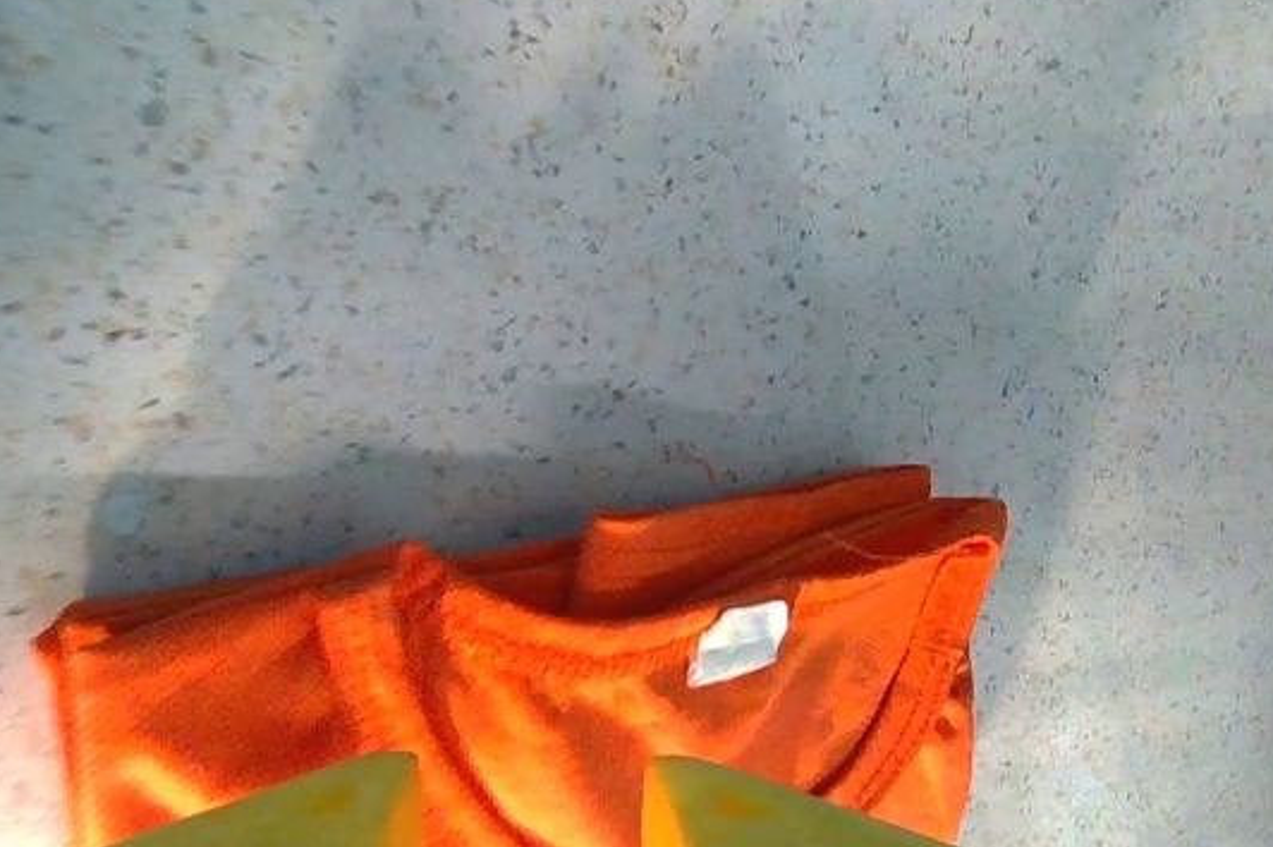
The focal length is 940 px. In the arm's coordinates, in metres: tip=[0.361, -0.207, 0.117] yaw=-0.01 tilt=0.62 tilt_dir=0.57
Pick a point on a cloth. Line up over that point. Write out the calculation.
Cloth: at (525, 666)
Going straight down, the gripper lands at: (296, 602)
Gap right in the image ≈ 0.040 m
Gap up in the image ≈ -0.017 m
Image right, in the arm's axes = (cos(yaw), sin(yaw)) = (cos(-0.01), sin(-0.01)) = (1.000, -0.010)
Image up, in the arm's axes = (-sin(yaw), cos(yaw)) = (0.010, 1.000)
Move = gap right * image right + gap up * image up = 0.040 * (1.000, -0.010) + (-0.017) * (0.010, 1.000) = (0.040, -0.017) m
New position = tip + move = (0.361, -0.207) + (0.040, -0.017) = (0.401, -0.224) m
Length of the move = sqrt(0.040^2 + (-0.017)^2) = 0.043 m
Lined up before the move (within 0.02 m)? 0.043 >= 0.02, so no
